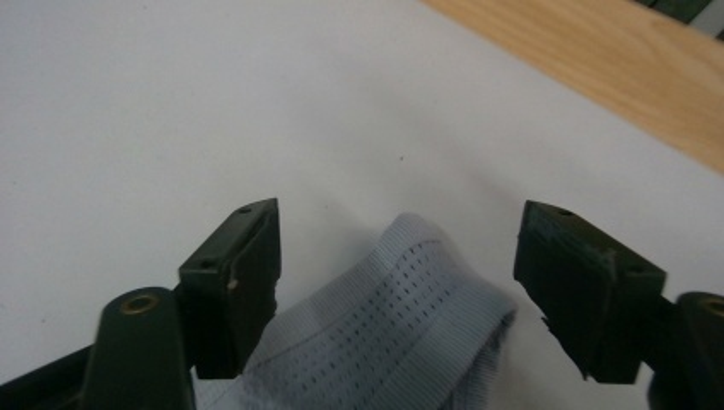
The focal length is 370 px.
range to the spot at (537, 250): 9.1 centimetres
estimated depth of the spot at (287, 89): 17.7 centimetres
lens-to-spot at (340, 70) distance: 18.0 centimetres
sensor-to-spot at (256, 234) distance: 8.2 centimetres
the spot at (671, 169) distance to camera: 15.0 centimetres
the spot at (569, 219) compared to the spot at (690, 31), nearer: the spot at (569, 219)
